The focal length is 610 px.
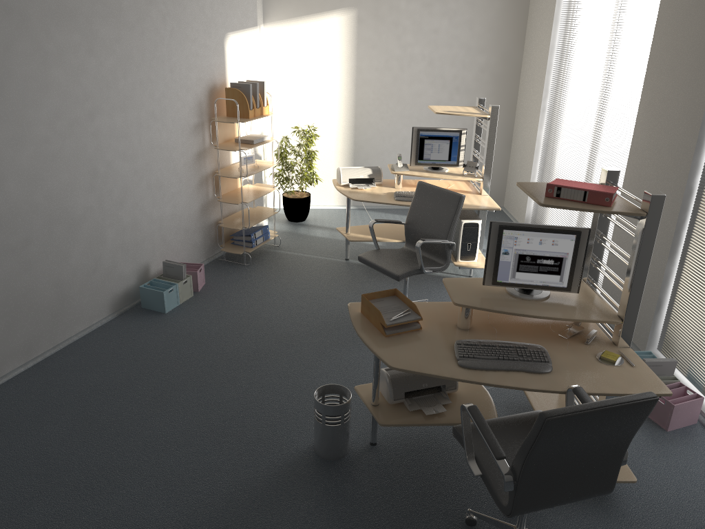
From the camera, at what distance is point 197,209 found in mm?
5694

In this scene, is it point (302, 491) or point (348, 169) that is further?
point (348, 169)

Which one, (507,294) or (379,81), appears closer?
(507,294)

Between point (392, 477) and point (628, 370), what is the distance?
1345 millimetres

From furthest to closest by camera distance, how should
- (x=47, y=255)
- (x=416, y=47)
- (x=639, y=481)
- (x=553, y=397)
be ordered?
(x=416, y=47)
(x=47, y=255)
(x=553, y=397)
(x=639, y=481)

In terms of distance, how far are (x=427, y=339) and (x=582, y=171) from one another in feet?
10.9

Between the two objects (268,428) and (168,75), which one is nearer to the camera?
(268,428)

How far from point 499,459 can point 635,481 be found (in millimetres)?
1193

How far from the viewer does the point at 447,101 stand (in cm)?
727

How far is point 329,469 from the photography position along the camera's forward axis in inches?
132

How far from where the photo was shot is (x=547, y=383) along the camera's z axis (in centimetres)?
289

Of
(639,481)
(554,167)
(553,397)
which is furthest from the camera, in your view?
(554,167)

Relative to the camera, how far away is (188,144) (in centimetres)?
541

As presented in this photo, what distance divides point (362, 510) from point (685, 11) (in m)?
3.75

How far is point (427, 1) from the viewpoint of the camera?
6827 mm

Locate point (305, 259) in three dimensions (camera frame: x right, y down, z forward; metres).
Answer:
(-0.47, -0.05, 6.12)

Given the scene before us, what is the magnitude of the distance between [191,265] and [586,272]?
3.35 m

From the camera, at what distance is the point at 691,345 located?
4.08 meters

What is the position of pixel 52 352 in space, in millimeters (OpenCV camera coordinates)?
(-2148, 629, 4375)

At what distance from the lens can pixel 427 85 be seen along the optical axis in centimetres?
718

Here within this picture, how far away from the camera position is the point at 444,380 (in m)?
3.51

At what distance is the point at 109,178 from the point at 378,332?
2.59 metres

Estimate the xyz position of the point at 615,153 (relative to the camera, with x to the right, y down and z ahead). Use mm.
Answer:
(2208, -935, 5132)
